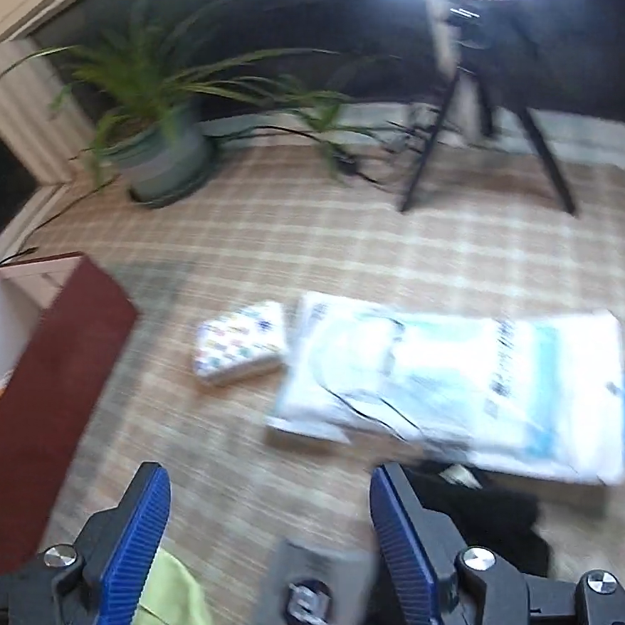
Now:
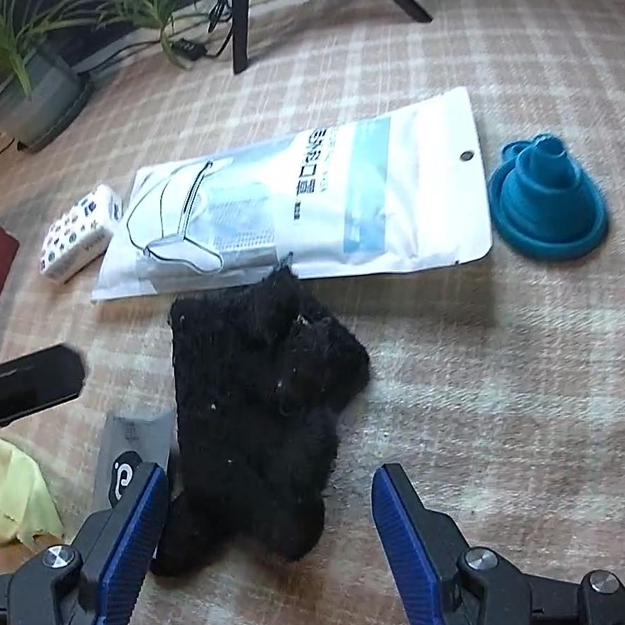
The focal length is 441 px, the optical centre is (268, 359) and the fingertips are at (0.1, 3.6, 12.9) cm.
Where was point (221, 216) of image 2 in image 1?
[419, 389]
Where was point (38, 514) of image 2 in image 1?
[195, 617]
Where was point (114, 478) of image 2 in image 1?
[288, 596]
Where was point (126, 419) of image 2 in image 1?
[308, 550]
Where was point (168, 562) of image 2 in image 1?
out of view
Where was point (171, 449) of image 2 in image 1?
[366, 587]
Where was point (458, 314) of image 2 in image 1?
[582, 508]
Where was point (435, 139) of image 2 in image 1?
[589, 363]
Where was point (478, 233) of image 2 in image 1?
[615, 461]
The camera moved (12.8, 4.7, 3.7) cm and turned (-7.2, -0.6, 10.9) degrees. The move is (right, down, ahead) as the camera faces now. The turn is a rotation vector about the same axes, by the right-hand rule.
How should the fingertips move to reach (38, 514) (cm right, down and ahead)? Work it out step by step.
In image 1: (195, 617)
Lens distortion: too large to triangulate
Depth ≈ 23.7 cm
Right of the camera ≈ -14.4 cm
Down from the camera ≈ 9.7 cm
From the fingertips = (right, down, depth) - fingertips = (-14.4, 9.7, 23.7) - (0.1, 3.6, 12.9) = (-14.5, 6.1, 10.8) cm
Between the fingers? no
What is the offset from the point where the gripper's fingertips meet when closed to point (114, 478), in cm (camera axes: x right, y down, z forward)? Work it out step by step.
In image 1: (288, 596)
Lens distortion: too large to triangulate
Depth ≈ 22.8 cm
Right of the camera ≈ -8.5 cm
Down from the camera ≈ 6.6 cm
From the fingertips = (right, down, depth) - fingertips = (-8.5, 6.6, 22.8) - (0.1, 3.6, 12.9) = (-8.6, 3.0, 9.9) cm
Between the fingers? no
